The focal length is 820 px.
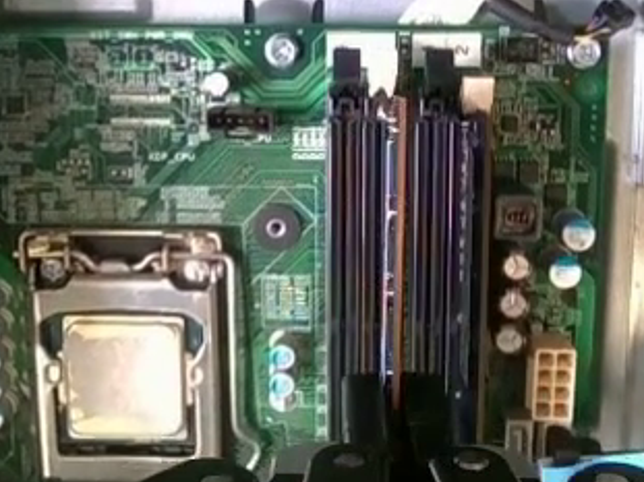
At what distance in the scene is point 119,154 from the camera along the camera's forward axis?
0.20 m

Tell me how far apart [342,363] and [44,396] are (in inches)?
3.18

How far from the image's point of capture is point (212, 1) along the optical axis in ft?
0.65

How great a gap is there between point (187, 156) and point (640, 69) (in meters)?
0.11

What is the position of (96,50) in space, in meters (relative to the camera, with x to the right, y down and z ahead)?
(-0.055, -0.046, 0.195)

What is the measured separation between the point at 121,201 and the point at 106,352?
0.04m

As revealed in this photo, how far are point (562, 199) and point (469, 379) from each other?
1.94 inches

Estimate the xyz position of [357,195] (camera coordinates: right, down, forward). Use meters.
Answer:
(0.008, -0.010, 0.176)

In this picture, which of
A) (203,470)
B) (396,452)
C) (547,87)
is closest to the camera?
(203,470)

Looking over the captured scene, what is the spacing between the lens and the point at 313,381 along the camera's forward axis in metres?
0.21

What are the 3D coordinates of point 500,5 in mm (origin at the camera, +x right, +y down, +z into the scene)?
(42, -56, 188)

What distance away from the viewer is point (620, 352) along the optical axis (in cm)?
22.5

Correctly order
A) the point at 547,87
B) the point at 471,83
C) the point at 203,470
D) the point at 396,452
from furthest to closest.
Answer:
the point at 547,87 → the point at 471,83 → the point at 396,452 → the point at 203,470

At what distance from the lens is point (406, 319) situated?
0.19 m

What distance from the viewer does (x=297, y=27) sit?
19.3cm

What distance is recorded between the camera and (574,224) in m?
0.20

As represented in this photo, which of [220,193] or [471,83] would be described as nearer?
[471,83]

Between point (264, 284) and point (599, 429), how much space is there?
0.10 m

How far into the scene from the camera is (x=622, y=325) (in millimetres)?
223

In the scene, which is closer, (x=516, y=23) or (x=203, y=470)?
(x=203, y=470)

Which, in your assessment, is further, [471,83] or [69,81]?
[69,81]

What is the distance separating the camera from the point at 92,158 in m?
0.20

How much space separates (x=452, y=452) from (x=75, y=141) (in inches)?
4.78
